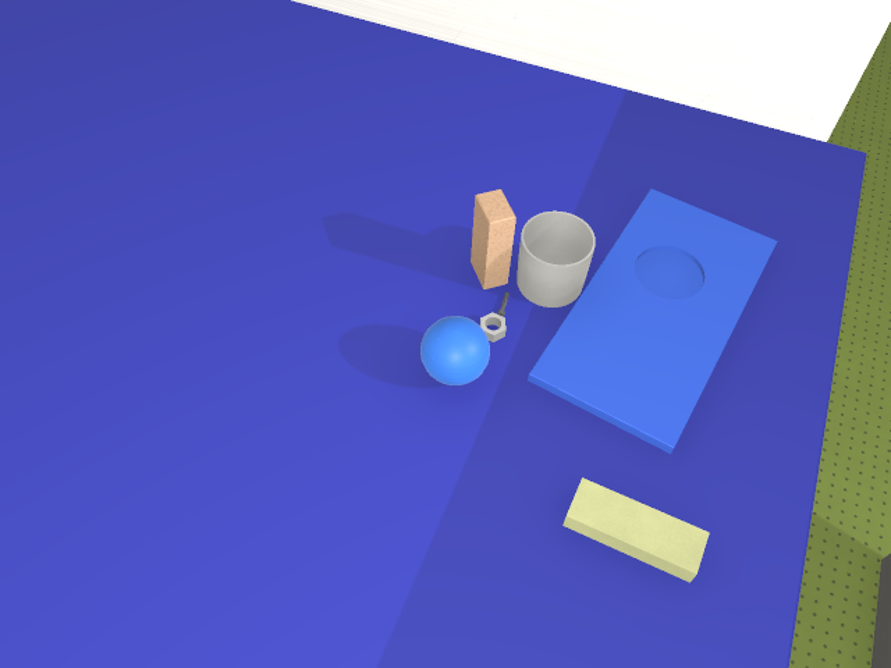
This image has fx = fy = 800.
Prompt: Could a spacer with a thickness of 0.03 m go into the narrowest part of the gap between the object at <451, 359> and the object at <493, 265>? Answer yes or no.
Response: Yes.

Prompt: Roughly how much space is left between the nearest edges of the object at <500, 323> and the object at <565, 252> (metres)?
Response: 0.03 m.

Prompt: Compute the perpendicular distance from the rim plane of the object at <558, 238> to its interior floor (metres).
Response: 0.04 m.

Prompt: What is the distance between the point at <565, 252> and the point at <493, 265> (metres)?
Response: 0.06 m.

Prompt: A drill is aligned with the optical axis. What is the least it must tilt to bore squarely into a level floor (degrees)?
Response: 35 deg.

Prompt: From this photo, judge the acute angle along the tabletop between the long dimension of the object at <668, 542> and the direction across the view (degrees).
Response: 26 deg.

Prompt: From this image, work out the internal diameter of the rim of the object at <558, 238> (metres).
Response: 0.04 m.

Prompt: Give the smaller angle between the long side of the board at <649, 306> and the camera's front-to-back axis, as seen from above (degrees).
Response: 30 deg.

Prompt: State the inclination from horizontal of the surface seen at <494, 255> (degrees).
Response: 90 deg.

